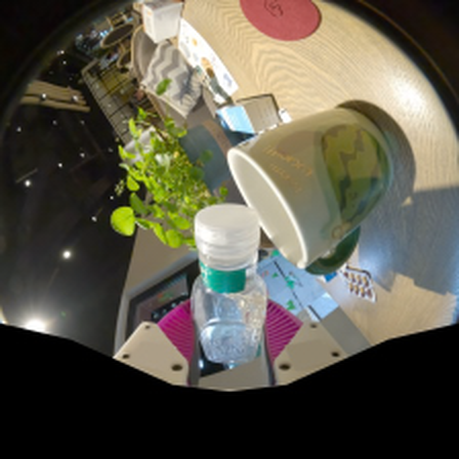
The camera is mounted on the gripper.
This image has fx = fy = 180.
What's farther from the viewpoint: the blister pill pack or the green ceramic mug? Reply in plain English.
The blister pill pack is the more distant one.
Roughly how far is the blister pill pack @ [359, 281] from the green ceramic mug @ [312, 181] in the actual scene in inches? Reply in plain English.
Roughly 8.9 inches in a straight line.
